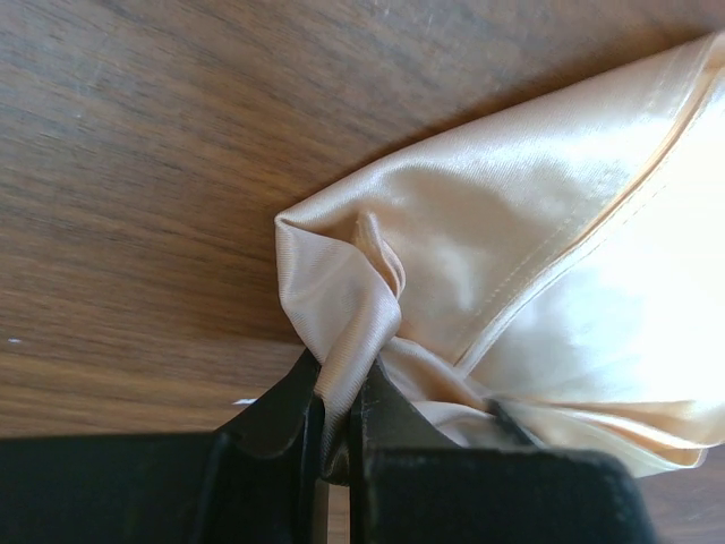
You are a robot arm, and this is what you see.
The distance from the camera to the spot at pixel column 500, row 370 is 18.5 centimetres.
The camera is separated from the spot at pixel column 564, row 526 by 2.9 centimetres.
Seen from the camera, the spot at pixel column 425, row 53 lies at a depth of 10.6 centimetres.
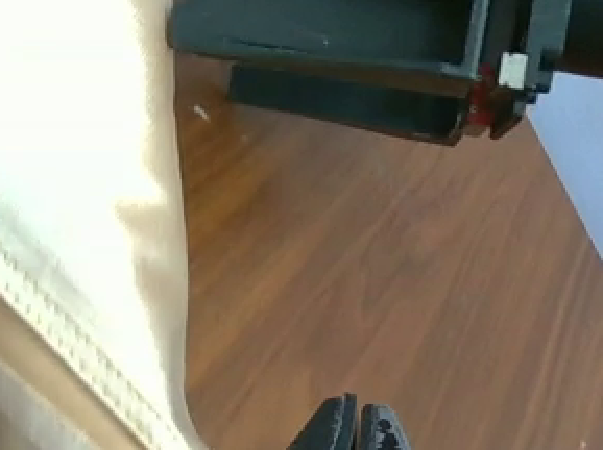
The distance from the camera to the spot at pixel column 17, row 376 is 17.5 centimetres.
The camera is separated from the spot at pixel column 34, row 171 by 19.0 centimetres.
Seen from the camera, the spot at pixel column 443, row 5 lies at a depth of 20.3 centimetres.
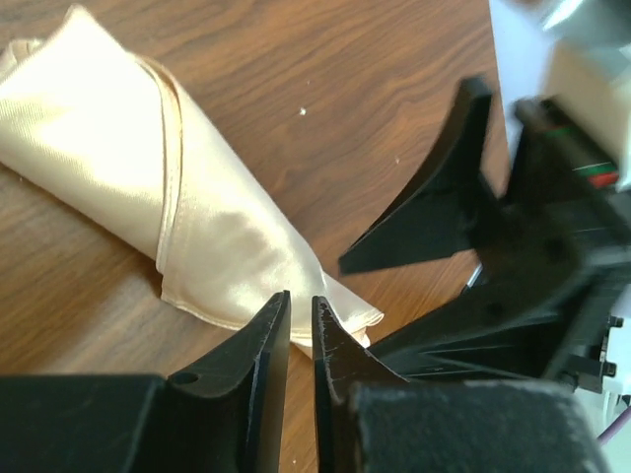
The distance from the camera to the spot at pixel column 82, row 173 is 13.6 centimetres.
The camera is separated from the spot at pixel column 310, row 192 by 27.2 centimetres.
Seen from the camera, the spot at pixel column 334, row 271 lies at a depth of 29.7 centimetres.
